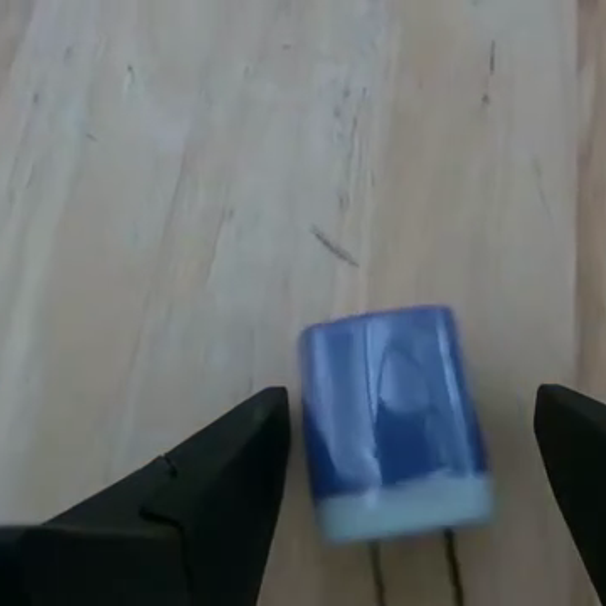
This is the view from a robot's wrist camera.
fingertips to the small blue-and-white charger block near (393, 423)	2.5 centimetres
